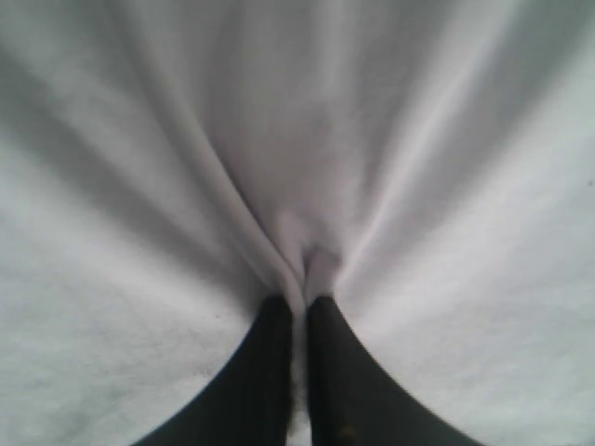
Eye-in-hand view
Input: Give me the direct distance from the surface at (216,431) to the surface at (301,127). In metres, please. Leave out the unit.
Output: 0.060
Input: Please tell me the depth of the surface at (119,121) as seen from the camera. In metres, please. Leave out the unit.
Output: 0.098
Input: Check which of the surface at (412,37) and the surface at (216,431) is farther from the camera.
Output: surface at (412,37)
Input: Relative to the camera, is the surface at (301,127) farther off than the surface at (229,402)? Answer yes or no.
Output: yes
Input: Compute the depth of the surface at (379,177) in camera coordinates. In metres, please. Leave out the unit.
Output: 0.103
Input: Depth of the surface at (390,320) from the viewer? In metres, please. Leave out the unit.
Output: 0.114
